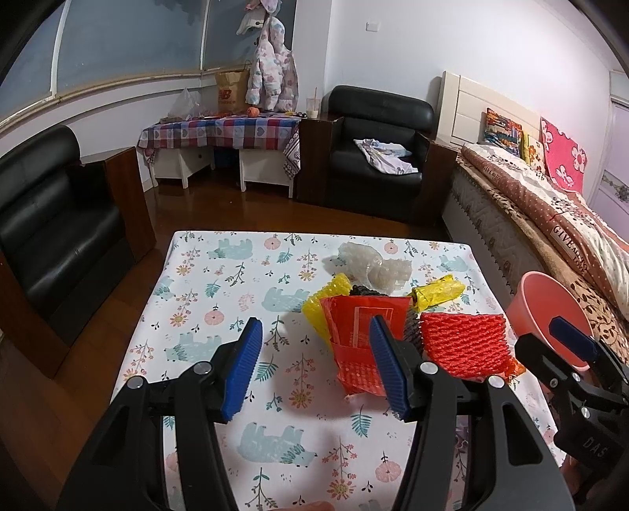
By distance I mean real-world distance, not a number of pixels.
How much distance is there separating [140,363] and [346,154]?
1.35m

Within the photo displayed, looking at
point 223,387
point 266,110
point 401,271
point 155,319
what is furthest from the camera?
point 266,110

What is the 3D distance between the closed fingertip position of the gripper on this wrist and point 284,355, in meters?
0.12

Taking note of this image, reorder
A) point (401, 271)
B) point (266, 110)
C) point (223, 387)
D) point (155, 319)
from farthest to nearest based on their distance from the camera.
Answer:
point (266, 110) → point (401, 271) → point (155, 319) → point (223, 387)

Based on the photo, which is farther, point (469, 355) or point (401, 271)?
point (401, 271)

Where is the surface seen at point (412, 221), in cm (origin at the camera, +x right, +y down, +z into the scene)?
(59.2, -23.1, 138.4)

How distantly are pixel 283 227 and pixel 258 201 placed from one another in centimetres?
34.7

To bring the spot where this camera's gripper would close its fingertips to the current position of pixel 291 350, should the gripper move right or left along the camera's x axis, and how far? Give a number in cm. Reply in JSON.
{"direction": "left", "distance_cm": 2.5}

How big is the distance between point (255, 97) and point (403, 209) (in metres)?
1.23

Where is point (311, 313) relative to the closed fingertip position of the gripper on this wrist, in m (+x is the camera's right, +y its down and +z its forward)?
(-0.004, 0.021, 0.117)

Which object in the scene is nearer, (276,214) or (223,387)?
(223,387)

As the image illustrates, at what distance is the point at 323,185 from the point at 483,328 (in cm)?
132.0

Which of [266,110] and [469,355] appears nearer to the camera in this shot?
[469,355]

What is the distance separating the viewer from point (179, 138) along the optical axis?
134.9 centimetres

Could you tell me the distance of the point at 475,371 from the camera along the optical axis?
150 millimetres

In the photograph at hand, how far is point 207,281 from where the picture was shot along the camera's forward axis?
29.4cm

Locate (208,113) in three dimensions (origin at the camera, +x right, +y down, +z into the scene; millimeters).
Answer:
(-819, -1114, 1470)

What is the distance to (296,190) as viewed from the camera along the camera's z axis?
148.4 centimetres

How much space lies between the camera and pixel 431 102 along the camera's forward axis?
1.48 m

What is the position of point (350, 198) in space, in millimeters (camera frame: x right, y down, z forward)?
(205, -360, 1399)

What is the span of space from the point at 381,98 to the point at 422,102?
339mm

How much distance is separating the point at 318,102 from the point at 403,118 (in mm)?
683

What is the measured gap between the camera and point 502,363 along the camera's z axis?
0.495 feet

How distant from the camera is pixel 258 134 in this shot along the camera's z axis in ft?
4.23

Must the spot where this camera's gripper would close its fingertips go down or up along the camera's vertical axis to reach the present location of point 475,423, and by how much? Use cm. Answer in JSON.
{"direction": "down", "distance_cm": 2.0}

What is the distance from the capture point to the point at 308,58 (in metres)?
1.38

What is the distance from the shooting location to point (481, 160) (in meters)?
0.97
